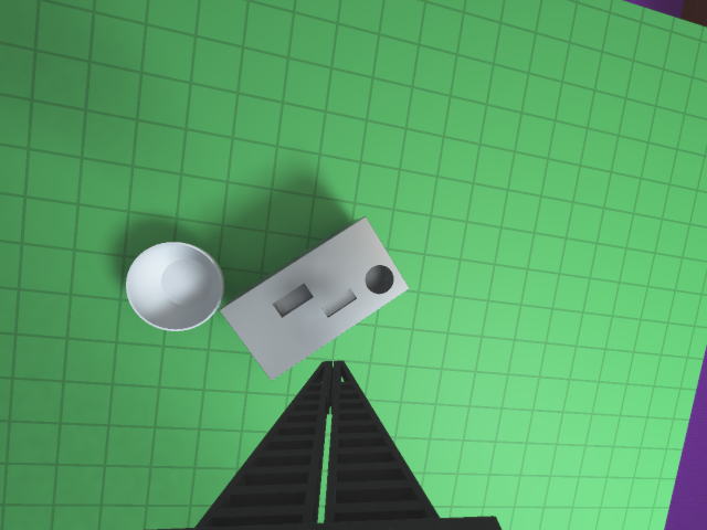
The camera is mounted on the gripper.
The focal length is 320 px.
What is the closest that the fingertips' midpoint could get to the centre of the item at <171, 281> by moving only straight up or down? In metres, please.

about 0.132m

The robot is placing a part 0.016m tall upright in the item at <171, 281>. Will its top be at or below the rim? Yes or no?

yes

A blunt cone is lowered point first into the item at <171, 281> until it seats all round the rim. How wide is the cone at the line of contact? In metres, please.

about 0.078m

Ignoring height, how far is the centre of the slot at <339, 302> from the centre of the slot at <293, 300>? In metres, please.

about 0.039m

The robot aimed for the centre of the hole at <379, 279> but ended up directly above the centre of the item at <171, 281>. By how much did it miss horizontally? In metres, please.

about 0.181m

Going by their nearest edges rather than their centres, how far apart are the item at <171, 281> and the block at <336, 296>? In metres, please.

about 0.008m

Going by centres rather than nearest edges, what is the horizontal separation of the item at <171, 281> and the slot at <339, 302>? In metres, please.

about 0.145m

